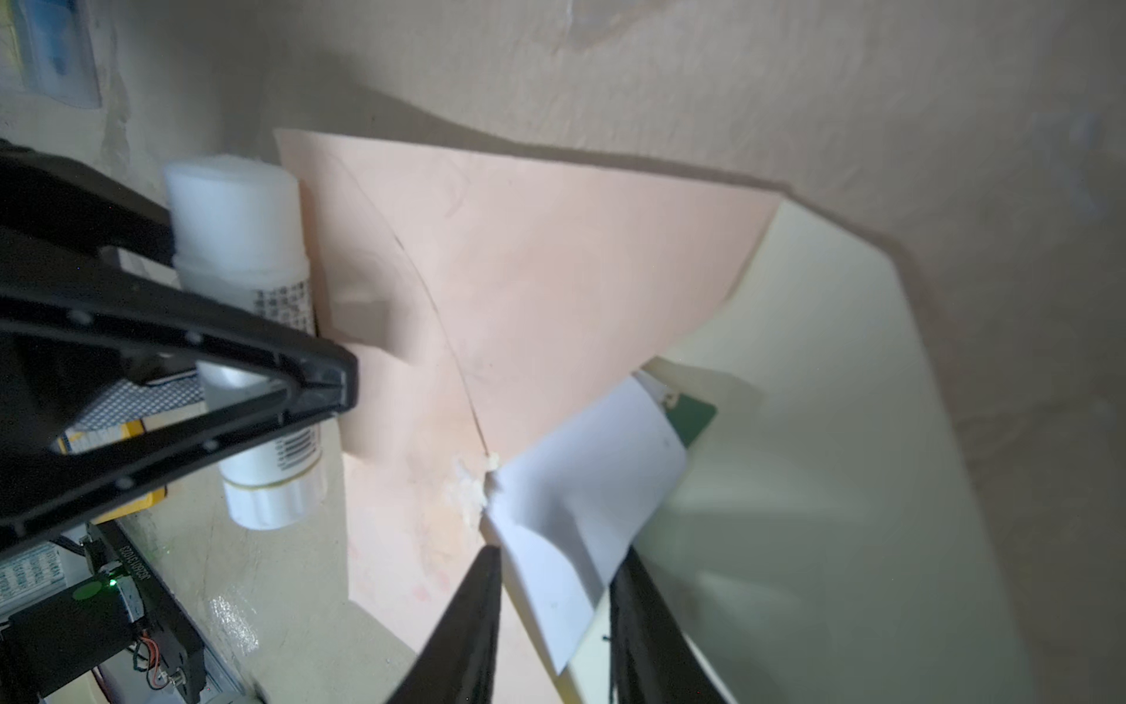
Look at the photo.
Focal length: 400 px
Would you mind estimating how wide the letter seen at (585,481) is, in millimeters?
35mm
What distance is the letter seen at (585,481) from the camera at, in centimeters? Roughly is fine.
9cm
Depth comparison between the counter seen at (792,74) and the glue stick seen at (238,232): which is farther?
the glue stick
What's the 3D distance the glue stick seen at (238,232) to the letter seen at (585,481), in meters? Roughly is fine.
0.09m
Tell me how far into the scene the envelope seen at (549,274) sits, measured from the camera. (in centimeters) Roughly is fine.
9cm
